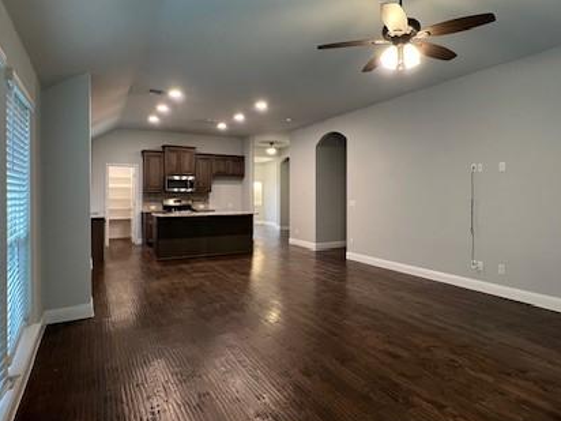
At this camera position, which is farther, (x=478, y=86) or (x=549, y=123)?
(x=478, y=86)

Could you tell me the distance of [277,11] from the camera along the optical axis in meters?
3.01

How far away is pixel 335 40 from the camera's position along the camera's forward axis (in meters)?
3.56

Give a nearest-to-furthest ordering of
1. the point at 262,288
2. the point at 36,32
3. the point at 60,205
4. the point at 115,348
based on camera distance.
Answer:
the point at 36,32 → the point at 115,348 → the point at 60,205 → the point at 262,288

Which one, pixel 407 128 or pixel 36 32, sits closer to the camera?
pixel 36 32

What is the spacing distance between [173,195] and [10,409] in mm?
7854

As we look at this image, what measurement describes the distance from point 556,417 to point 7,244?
3543mm

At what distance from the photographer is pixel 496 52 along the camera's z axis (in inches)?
153

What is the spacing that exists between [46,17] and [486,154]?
474 cm

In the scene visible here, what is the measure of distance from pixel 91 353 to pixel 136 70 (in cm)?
314

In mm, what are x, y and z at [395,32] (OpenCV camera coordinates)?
(844, -1305, 2551)

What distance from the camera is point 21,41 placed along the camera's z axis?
2.83 m

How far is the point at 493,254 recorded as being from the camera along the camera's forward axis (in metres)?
4.51

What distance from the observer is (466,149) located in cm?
478

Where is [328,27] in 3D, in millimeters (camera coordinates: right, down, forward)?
(456, -1696, 3276)

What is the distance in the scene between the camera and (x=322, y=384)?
257 cm

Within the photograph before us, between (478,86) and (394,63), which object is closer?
(394,63)

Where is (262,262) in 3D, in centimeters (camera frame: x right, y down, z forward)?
(-32, 96, 701)

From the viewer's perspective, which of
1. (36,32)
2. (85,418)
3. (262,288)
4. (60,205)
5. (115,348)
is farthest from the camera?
(262,288)

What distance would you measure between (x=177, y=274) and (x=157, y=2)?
4.28m

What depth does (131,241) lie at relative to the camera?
9.94 metres

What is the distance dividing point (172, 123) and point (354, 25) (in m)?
6.09

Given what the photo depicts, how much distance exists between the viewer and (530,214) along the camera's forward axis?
409cm
